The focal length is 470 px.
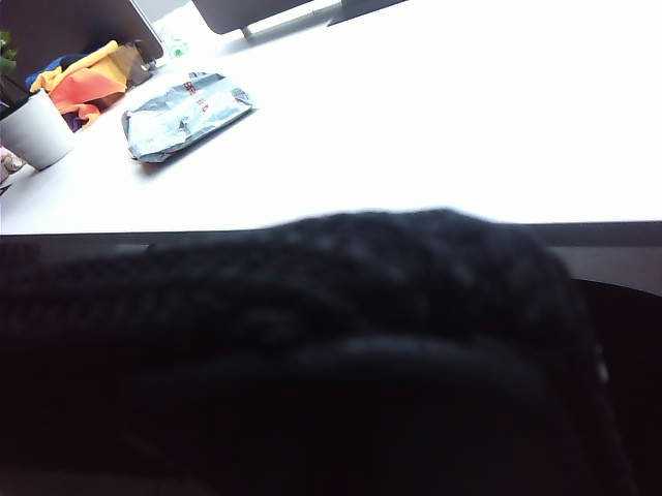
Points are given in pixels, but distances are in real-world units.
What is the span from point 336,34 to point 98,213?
0.53m

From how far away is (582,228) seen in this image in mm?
332

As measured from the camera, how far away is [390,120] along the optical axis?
55.7cm

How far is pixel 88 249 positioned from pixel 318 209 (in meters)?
0.46

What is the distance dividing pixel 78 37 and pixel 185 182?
99.5 cm

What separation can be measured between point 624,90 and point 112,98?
1308 millimetres

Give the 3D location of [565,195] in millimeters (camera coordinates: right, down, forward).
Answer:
(171, -38, 353)

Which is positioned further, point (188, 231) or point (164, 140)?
point (164, 140)

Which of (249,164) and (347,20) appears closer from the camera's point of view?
(249,164)

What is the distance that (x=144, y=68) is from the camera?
1.40 metres

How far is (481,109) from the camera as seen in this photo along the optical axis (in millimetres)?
487

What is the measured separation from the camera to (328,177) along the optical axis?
0.52 m

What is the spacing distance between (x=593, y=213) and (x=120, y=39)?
1.43 meters

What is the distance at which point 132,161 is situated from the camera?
2.871 ft

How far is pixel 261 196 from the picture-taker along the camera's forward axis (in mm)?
561

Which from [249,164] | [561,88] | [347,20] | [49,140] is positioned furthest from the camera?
[49,140]

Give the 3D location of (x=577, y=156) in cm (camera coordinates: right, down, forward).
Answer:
(19.2, -7.2, 37.7)

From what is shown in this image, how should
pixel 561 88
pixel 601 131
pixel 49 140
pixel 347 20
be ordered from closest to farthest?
pixel 601 131
pixel 561 88
pixel 347 20
pixel 49 140

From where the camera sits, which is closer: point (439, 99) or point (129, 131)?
point (439, 99)

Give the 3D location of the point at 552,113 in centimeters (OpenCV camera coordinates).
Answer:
(19.6, -12.1, 43.0)

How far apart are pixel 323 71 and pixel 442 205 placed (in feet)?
1.51

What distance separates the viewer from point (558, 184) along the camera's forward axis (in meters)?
0.36

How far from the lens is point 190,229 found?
57.6 cm
